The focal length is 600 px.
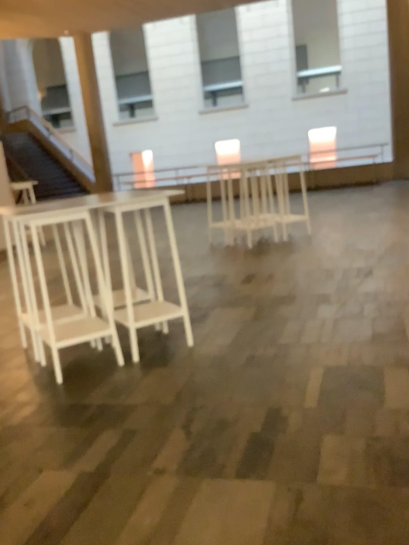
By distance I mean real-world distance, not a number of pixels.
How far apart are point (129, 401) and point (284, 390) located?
0.95 metres

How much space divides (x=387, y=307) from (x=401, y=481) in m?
2.44

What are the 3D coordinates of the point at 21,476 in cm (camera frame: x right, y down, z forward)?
(-90, 100, 287)

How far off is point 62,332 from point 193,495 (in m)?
2.17

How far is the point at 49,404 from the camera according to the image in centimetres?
371

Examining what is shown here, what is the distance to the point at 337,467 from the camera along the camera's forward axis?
104 inches

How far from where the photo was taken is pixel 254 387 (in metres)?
3.63

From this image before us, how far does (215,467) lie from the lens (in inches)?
109

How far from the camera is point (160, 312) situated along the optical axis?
180 inches

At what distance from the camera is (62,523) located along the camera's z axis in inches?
96.5

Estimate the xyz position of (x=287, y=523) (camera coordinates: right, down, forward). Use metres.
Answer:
(0.32, 0.98, 2.30)

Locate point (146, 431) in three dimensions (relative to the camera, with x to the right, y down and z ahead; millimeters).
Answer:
(-317, 868, 3211)

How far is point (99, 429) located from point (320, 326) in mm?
1993

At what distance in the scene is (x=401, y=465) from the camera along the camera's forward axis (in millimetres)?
2622

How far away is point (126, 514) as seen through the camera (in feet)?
8.11

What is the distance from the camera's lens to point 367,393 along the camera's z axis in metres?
3.37
